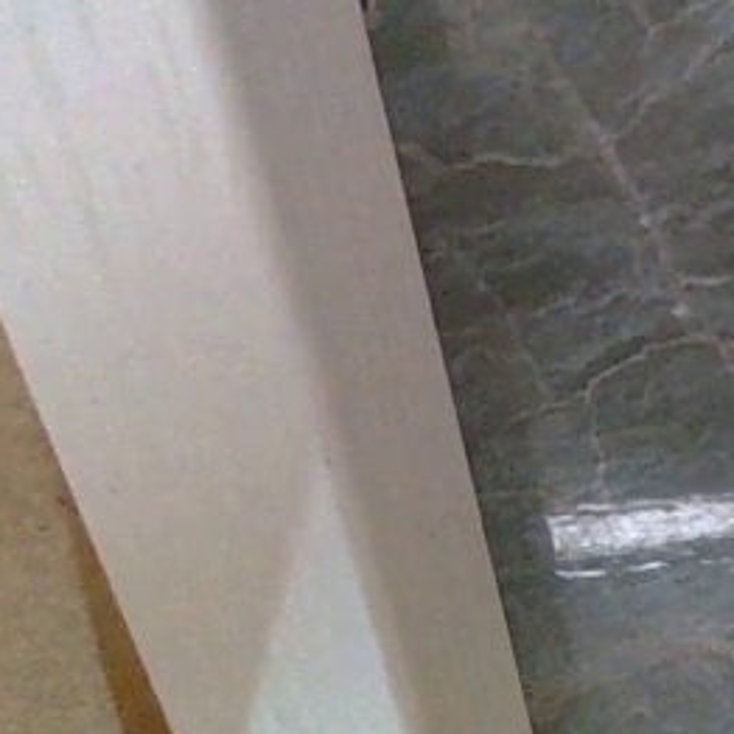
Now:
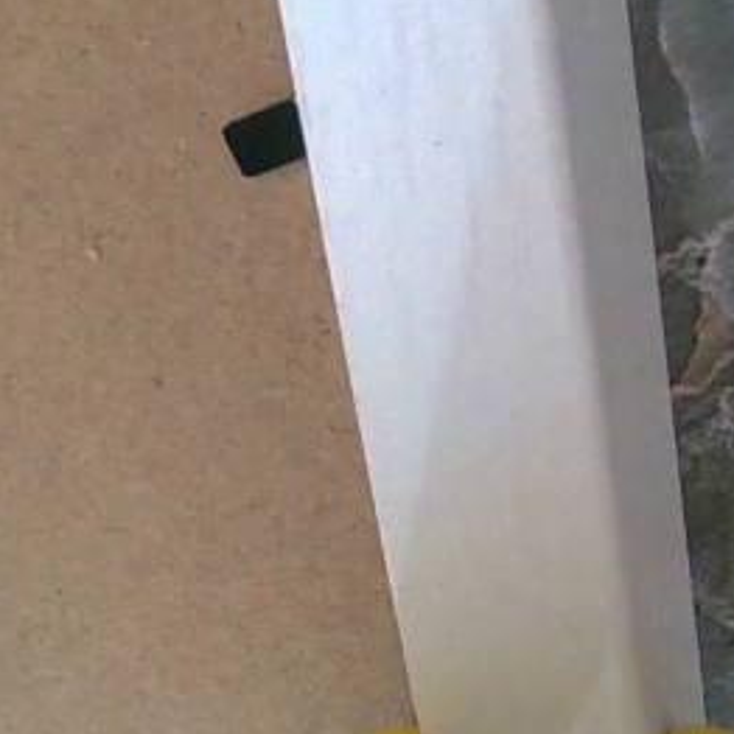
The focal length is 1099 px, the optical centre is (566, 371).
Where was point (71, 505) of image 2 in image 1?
out of view
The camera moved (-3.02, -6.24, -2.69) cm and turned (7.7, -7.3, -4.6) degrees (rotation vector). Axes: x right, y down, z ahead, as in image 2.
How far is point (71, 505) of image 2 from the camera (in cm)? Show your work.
In image 1: out of view, so can't triangulate
Estimated depth ≈ 12.1 cm
